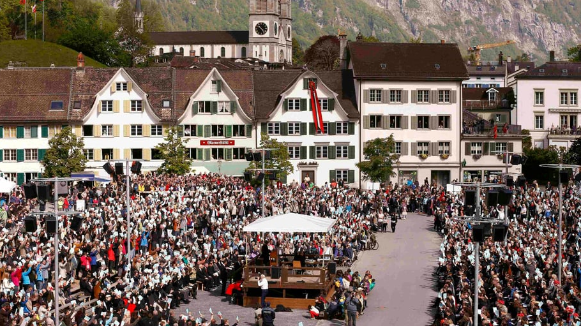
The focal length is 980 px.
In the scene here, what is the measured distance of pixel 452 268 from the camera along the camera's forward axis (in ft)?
128

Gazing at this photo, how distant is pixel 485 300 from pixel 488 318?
8.81 ft

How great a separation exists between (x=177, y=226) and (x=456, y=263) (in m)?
15.4

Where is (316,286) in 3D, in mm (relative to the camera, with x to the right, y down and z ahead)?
(963, 4587, 36576)

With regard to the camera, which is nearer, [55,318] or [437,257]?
[55,318]

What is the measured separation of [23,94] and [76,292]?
44569 mm

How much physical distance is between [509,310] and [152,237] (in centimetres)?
1941

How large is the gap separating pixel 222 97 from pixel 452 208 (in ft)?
91.8

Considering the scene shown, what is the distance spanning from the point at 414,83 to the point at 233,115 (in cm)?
1484

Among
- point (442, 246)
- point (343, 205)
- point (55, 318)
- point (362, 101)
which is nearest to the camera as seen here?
point (55, 318)

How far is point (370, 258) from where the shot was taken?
47493mm

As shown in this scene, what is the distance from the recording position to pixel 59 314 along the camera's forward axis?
102 ft

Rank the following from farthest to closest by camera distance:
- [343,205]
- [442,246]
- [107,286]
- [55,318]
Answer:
1. [343,205]
2. [442,246]
3. [107,286]
4. [55,318]

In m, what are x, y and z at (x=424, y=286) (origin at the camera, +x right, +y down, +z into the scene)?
(5.54, 5.13, 40.72)

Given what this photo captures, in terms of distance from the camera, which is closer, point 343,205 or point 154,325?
point 154,325

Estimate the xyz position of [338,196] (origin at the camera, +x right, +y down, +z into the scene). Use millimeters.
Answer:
(2860, 1996, 59078)

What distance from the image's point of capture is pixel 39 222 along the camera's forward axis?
46709 mm

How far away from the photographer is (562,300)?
30.5 m

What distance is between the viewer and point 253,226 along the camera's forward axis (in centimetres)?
4006

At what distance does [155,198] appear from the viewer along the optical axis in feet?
178

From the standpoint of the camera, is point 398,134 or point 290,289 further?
point 398,134

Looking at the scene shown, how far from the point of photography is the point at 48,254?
37.6 m

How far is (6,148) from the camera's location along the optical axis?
77723 millimetres
